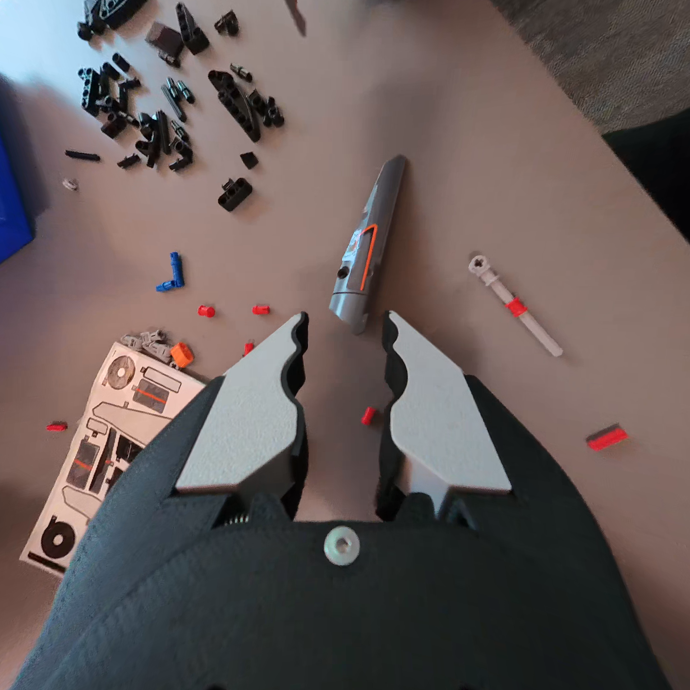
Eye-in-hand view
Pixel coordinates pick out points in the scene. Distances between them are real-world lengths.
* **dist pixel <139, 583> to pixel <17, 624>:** 347 mm.
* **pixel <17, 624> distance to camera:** 230 mm.
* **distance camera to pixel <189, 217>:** 202 mm.
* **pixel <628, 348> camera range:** 139 mm.
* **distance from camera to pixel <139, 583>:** 45 mm.
